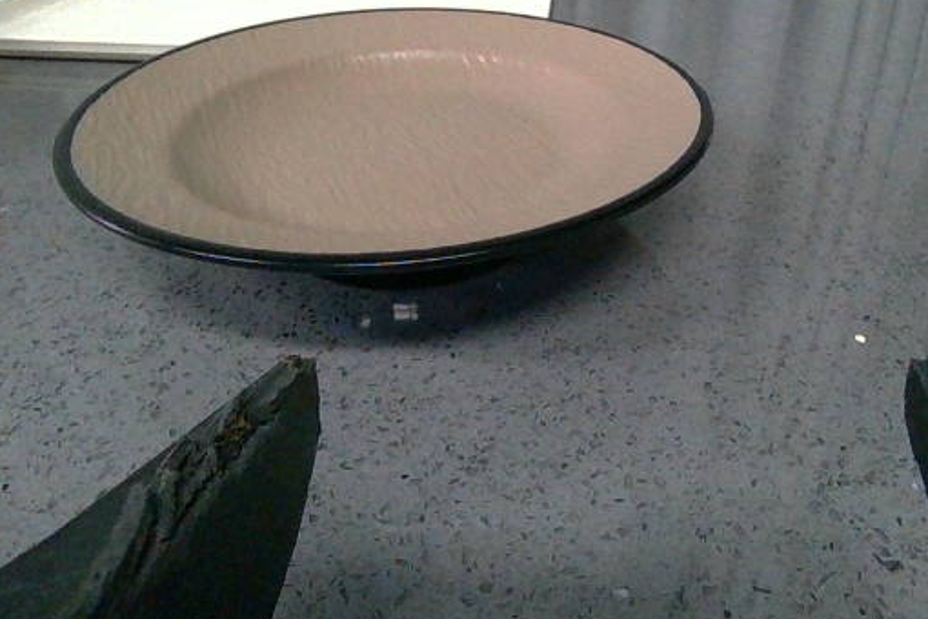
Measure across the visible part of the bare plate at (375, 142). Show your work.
True span ~ 20.5 cm
Opposite edges: (55, 165), (710, 118)
Apparent span = sqrt((710 - 55)**2 + (165 - 118)**2) = 657 px
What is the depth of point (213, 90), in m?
0.287
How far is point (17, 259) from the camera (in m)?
0.256
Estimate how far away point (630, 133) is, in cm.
26.1
